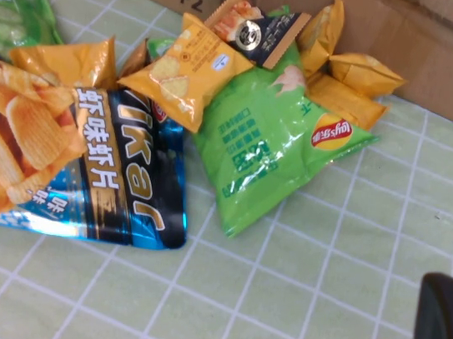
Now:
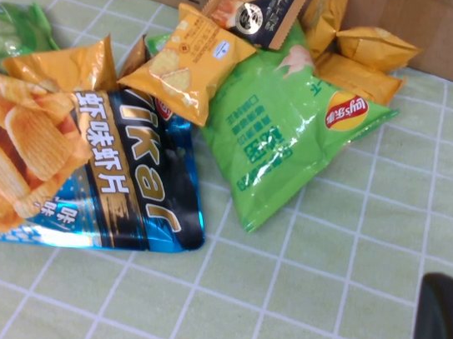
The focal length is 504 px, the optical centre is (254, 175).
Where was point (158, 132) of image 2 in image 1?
[151, 134]
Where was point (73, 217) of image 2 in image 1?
[63, 207]
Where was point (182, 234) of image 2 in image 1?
[165, 233]
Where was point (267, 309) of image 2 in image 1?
[239, 311]
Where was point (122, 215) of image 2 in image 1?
[110, 209]
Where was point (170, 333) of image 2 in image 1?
[145, 326]
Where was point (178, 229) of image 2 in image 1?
[162, 228]
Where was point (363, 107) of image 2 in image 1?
[347, 130]
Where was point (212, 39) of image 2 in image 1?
[212, 51]
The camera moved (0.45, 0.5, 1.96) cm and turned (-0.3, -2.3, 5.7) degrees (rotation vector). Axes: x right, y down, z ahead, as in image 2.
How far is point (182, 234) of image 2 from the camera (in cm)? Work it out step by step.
Same point in image 1: (165, 233)
Lens distortion: small
With the camera's turn undone = (165, 233) rotated by (0.3, 2.3, -5.7) degrees = (192, 237)
Disparity in x = 192 − 182 = 10 px
Pixels from centre = 192 − 254 = -62 px
Depth = (focal length × move right − pixels from centre × move ahead) / disparity = (504 × 0.45 − (-62) × 1.96) / 10 = (226.8 − (-121.52)) / 10 = 348.32 / 10 = 34.8 cm
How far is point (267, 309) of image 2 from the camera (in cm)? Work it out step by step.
Same point in image 1: (239, 311)
Lens distortion: small
With the camera's turn undone = (239, 311) rotated by (0.3, 2.3, -5.7) degrees = (273, 308)
Disparity in x = 273 − 267 = 6 px, too small to triangulate
Depth ≈ 33.4 cm
